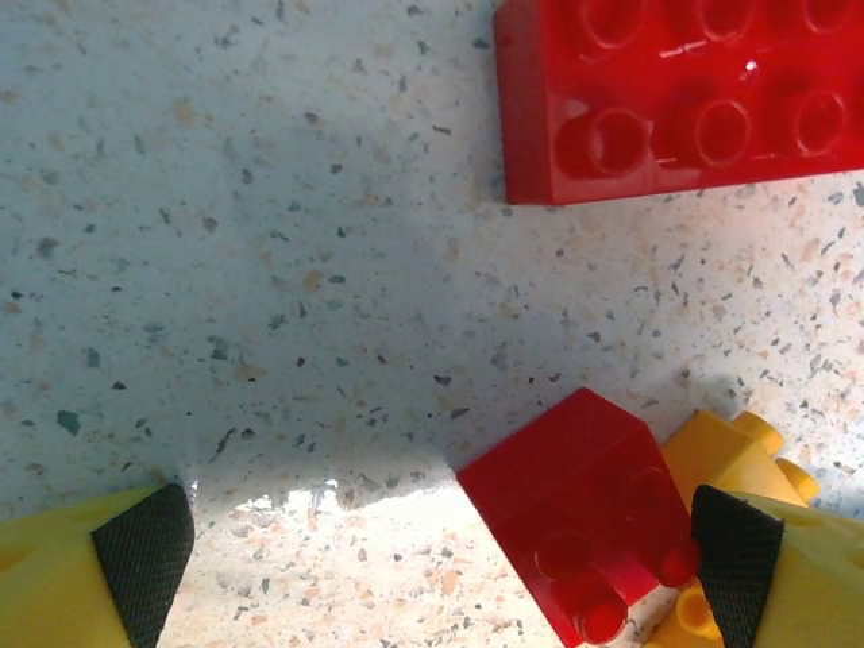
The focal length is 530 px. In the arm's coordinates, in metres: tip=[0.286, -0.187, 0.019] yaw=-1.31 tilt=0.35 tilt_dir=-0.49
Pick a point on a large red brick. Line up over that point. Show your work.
Large red brick: pixel (682, 101)
Going straight down, the gripper lands at: (427, 488)
Error right in the picture ≈ 0.033 m
Error up in the picture ≈ 0.068 m
Picture right, in the arm's axes = (cos(yaw), sin(yaw)) = (cos(-1.31), sin(-1.31)) = (0.258, -0.966)
Picture up, in the arm's axes = (-sin(yaw), cos(yaw)) = (0.966, 0.258)
Move = error right * picture right + error up * picture up = 0.033 * (0.258, -0.966) + 0.068 * (0.966, 0.258) = (0.074, -0.014) m
New position = tip + move = (0.286, -0.187) + (0.074, -0.014) = (0.360, -0.201) m
Length of the move = sqrt(0.074^2 + (-0.014)^2) = 0.075 m
Lined up already (within 0.02 m)? 0.075 >= 0.02, so no
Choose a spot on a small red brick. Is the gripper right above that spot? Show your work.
Small red brick: pixel (575, 513)
Going straight down, the gripper lands at: (427, 488)
Error right in the picture ≈ 0.021 m
Error up in the picture ≈ 0.004 m
Picture right, in the arm's axes = (cos(yaw), sin(yaw)) = (cos(-1.31), sin(-1.31)) = (0.258, -0.966)
Picture up, in the arm's axes = (-sin(yaw), cos(yaw)) = (0.966, 0.258)
Move = error right * picture right + error up * picture up = 0.021 * (0.258, -0.966) + 0.004 * (0.966, 0.258) = (0.009, -0.019) m
New position = tip + move = (0.286, -0.187) + (0.009, -0.019) = (0.295, -0.206) m
Length of the move = sqrt(0.009^2 + (-0.019)^2) = 0.021 m
Lined up (within 0.02 m)? 0.021 >= 0.02, so no
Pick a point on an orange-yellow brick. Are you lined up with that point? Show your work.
Orange-yellow brick: pixel (722, 466)
Going straight down, the gripper lands at: (427, 488)
Error right in the picture ≈ 0.053 m
Error up in the picture ≈ 0.005 m
Picture right, in the arm's axes = (cos(yaw), sin(yaw)) = (cos(-1.31), sin(-1.31)) = (0.258, -0.966)
Picture up, in the arm's axes = (-sin(yaw), cos(yaw)) = (0.966, 0.258)
Move = error right * picture right + error up * picture up = 0.053 * (0.258, -0.966) + 0.005 * (0.966, 0.258) = (0.019, -0.050) m
New position = tip + move = (0.286, -0.187) + (0.019, -0.050) = (0.305, -0.237) m
Length of the move = sqrt(0.019^2 + (-0.050)^2) = 0.053 m
Lined up (within 0.02 m)? 0.053 >= 0.02, so no
